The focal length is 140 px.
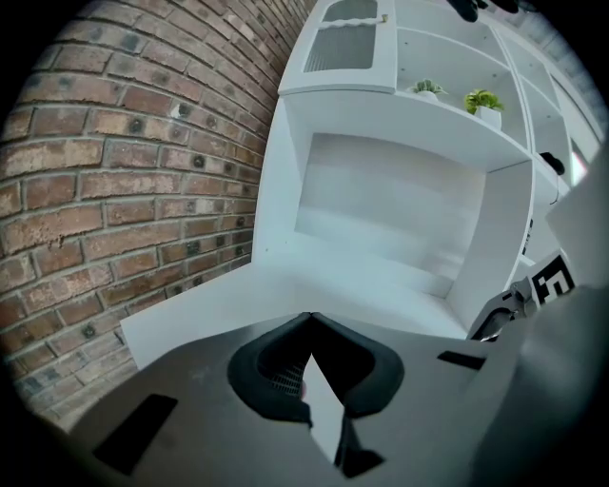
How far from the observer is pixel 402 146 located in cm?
44.8

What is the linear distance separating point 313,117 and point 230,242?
0.511 m

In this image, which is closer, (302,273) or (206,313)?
(206,313)

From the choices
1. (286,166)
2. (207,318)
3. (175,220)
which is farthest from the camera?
(286,166)

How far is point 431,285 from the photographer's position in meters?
0.427

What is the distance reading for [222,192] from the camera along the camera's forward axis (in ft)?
1.266

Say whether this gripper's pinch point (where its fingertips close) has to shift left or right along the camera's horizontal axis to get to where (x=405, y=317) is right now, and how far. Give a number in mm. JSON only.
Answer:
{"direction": "right", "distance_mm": 244}

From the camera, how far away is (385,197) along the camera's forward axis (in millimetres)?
520

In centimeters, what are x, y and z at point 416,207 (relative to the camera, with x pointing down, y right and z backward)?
(-14.0, 43.2, -48.2)

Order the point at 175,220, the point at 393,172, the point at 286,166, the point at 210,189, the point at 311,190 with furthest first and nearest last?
the point at 311,190 > the point at 393,172 > the point at 286,166 > the point at 210,189 > the point at 175,220

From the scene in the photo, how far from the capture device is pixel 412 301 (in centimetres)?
37.2

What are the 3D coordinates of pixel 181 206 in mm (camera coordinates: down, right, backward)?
(-90, -312, -284)

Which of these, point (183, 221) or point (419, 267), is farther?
point (419, 267)

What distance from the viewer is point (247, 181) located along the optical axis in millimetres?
465

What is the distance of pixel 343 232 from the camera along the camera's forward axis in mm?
612

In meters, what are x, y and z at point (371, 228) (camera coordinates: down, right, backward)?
(-0.059, 0.267, -0.566)

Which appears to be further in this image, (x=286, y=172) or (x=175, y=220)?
(x=286, y=172)

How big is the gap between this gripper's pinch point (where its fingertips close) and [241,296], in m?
0.230

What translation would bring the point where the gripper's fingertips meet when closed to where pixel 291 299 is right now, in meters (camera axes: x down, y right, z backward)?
(0.072, -0.043, -0.198)

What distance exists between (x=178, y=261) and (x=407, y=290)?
728 millimetres

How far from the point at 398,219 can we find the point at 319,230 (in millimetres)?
339

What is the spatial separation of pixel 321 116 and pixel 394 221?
0.465 meters

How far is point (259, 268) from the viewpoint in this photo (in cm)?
40.0

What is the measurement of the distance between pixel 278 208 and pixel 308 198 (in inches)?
9.01

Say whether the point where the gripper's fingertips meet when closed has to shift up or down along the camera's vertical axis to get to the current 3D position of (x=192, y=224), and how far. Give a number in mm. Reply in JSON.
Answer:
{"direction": "up", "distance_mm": 103}

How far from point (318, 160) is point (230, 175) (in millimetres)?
379

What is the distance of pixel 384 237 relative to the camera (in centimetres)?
55.2
